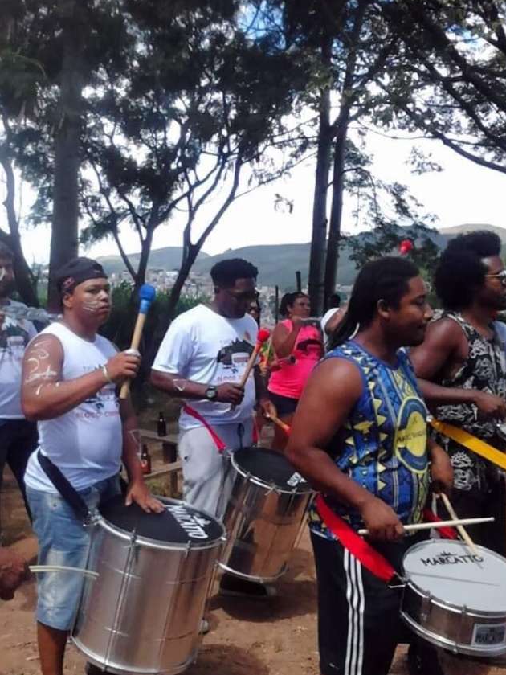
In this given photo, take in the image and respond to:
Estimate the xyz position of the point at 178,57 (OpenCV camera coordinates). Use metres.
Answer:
(-1.08, -4.08, 10.98)

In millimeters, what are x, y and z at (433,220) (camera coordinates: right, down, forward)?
(3392, -2198, 14191)

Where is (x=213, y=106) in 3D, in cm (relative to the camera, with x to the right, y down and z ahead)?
(-61, -357, 1163)

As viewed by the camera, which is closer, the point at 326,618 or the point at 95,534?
the point at 326,618

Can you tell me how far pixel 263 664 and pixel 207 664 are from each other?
279 millimetres

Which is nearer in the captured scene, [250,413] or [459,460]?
[459,460]

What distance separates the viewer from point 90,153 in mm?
11811

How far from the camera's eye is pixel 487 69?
31.1ft

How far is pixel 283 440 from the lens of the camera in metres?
6.25

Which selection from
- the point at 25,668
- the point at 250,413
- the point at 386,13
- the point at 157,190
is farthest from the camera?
the point at 157,190

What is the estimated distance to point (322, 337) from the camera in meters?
7.24

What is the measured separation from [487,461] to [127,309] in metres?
11.1

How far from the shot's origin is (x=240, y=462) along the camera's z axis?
13.3 ft

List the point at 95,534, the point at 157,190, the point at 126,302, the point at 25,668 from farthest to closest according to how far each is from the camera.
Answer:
the point at 126,302
the point at 157,190
the point at 25,668
the point at 95,534

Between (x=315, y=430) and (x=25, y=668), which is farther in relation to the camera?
(x=25, y=668)

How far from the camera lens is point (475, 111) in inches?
403

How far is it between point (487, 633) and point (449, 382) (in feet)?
4.02

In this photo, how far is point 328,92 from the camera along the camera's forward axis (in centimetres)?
935

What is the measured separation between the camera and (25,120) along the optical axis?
34.1 feet

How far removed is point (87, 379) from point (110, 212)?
10.4 m

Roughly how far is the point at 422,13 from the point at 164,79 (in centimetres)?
408

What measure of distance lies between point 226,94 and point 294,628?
919 centimetres

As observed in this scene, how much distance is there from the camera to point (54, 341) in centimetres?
302
